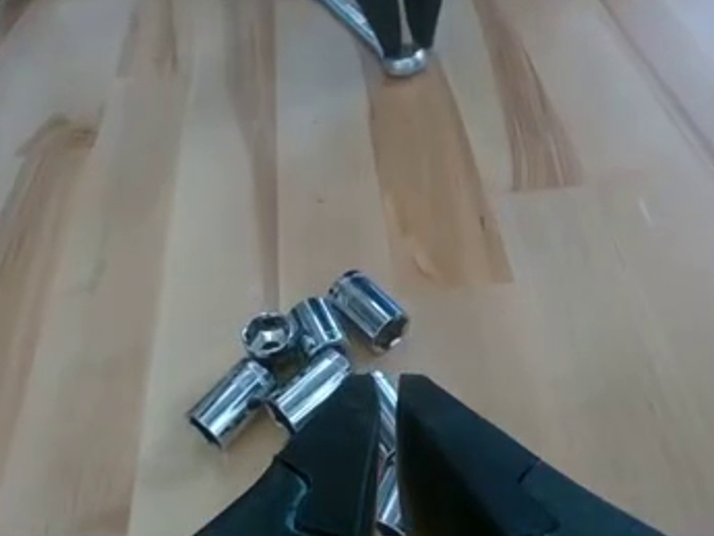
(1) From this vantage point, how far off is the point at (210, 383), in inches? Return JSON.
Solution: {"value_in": 8.9}
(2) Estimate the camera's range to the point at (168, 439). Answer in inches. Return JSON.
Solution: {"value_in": 8.4}
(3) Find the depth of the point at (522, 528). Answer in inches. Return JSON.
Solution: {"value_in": 2.4}
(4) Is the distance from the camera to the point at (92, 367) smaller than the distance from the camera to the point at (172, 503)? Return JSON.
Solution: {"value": false}
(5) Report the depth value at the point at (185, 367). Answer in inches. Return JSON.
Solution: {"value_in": 9.1}
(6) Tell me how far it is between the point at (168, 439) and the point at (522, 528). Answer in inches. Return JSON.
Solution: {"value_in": 6.8}
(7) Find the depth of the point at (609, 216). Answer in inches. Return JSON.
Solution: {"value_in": 10.5}
